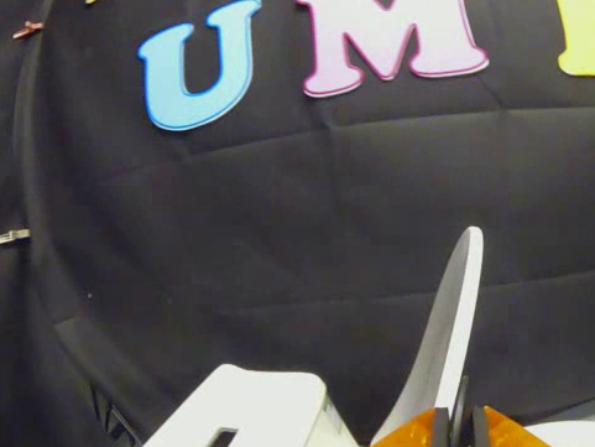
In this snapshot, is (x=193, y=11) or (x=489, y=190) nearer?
(x=489, y=190)

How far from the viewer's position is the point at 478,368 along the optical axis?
0.783m

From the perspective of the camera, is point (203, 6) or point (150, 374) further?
point (150, 374)

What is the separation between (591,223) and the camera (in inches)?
26.16

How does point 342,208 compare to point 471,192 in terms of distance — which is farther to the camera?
point 342,208

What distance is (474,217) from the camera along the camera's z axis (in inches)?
28.44

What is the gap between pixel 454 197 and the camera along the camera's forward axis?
0.726m

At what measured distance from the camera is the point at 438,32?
69.1 centimetres

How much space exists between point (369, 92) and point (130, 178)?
0.580 m

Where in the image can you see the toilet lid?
[449,322]

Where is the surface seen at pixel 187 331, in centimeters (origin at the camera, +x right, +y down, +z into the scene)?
(-28.7, 28.2, 94.6)

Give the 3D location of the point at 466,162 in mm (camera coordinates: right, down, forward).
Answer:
(311, -136, 709)

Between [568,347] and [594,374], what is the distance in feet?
0.490

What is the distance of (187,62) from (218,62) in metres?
0.084

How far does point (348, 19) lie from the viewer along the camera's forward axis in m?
0.736

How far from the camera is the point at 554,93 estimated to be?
64.6 cm

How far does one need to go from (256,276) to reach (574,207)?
0.685m

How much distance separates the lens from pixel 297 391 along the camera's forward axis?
518mm
